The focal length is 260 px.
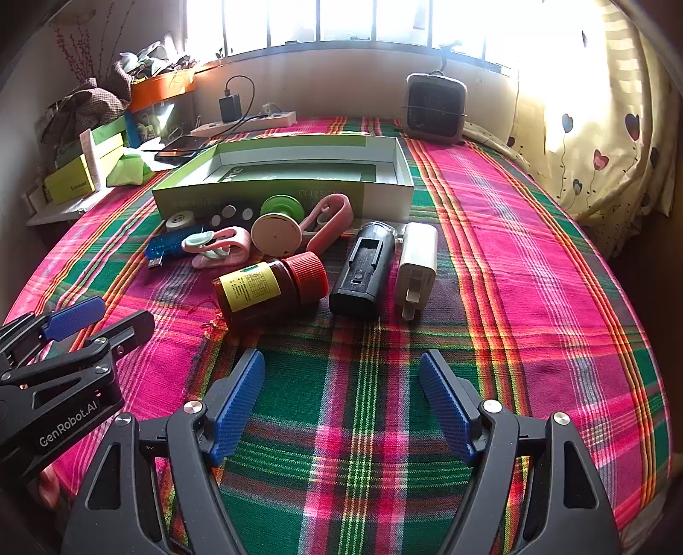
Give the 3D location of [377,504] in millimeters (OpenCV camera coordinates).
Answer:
(15, 86, 76)

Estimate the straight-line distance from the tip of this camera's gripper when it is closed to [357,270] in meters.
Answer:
0.048

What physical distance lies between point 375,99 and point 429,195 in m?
0.473

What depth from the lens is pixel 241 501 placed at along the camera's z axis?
0.075 m

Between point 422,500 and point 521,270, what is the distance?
0.175 meters

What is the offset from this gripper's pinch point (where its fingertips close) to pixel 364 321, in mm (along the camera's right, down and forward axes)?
(12, -18, 10)

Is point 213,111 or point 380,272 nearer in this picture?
point 380,272

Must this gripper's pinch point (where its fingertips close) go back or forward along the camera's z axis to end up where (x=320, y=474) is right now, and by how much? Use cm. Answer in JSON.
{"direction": "back", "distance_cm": 4.3}

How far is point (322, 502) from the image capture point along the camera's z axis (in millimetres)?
77

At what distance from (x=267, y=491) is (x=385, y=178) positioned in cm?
28.4

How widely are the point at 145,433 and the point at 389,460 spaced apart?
92 mm

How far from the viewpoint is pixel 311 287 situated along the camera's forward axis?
13.3 centimetres

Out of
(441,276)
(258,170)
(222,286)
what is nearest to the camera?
(222,286)

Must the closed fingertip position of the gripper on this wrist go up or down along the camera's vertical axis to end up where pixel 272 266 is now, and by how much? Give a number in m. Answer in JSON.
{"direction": "up", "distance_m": 0.047}

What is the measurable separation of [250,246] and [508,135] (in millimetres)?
673

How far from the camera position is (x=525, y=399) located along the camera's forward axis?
0.102 metres

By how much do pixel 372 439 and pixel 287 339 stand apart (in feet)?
0.215

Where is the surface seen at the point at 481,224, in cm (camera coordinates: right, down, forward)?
(13.0, -5.7, 21.1)

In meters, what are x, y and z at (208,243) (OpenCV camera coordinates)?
(-0.094, -0.031, 0.169)

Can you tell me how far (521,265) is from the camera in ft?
0.574

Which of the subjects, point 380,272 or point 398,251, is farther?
point 398,251

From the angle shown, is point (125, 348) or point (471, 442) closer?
point (471, 442)

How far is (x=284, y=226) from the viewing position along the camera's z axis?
162mm

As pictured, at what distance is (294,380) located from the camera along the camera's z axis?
117 mm

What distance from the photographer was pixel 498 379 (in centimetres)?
11.3

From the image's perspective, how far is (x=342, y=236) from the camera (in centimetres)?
18.9

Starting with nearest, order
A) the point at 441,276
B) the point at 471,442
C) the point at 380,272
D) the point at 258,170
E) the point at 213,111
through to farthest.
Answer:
the point at 471,442, the point at 380,272, the point at 441,276, the point at 258,170, the point at 213,111
